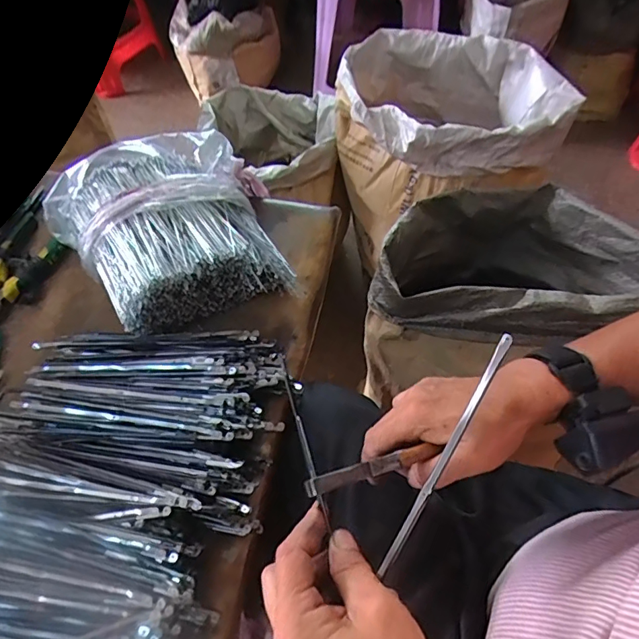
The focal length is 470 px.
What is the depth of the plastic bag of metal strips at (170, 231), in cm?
49.9
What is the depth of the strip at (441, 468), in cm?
24.0
